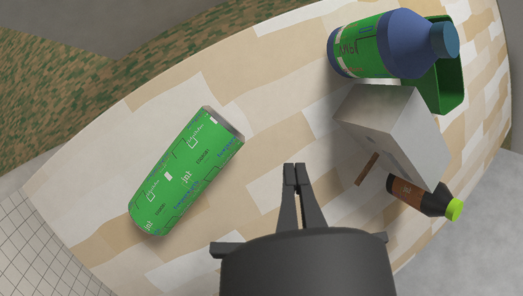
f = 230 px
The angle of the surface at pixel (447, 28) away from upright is 90°.
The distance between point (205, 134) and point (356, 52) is 16.3 cm.
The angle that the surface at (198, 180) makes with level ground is 23°.
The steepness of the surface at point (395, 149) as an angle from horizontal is 90°.
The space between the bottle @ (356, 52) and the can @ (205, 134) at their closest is 13.4 cm.
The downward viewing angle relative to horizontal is 69°.
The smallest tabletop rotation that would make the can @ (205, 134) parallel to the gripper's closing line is 46°.
